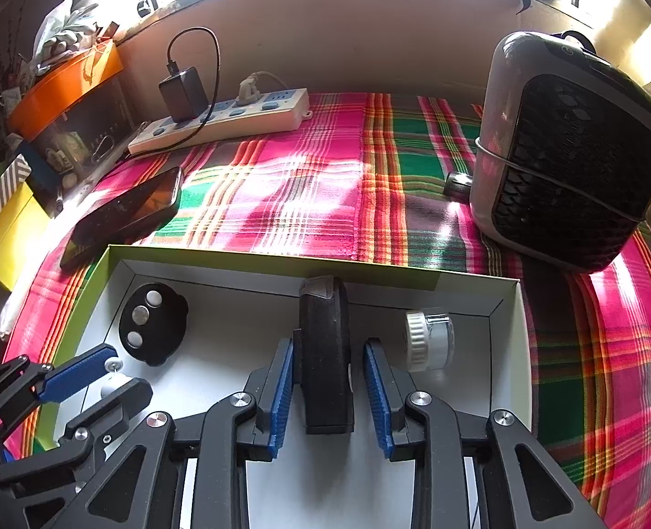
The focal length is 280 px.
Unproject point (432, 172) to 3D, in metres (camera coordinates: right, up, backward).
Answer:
(0.086, 0.075, -0.207)

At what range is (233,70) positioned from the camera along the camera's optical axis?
360 mm

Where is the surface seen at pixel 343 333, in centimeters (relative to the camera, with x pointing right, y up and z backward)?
(0.7, -2.7, -10.6)

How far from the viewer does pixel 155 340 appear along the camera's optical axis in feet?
0.418

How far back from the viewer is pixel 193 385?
0.410 ft

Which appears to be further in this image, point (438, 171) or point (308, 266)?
point (438, 171)

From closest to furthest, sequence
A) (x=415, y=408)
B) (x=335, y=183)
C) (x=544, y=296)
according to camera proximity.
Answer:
(x=415, y=408), (x=544, y=296), (x=335, y=183)

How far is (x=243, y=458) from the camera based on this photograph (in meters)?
0.064

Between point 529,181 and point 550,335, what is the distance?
0.086m

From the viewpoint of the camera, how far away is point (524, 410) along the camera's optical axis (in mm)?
74

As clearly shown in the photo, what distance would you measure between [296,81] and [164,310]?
15.36 inches

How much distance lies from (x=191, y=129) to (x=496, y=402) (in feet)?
1.218

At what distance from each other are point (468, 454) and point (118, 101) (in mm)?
645

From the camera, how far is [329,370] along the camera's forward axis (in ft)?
0.318

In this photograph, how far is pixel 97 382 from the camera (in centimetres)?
12.2

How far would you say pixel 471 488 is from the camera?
0.265 feet

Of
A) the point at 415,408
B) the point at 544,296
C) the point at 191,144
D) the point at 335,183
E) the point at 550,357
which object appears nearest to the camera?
the point at 415,408

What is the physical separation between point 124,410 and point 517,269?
0.228 m

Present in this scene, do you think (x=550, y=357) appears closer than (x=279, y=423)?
No

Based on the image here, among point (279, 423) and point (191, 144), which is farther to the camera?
point (191, 144)

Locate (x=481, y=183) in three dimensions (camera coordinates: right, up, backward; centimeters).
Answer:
(8.7, 4.6, -13.6)

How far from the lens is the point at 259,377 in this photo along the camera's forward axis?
0.091m

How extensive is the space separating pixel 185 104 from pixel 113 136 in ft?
0.839
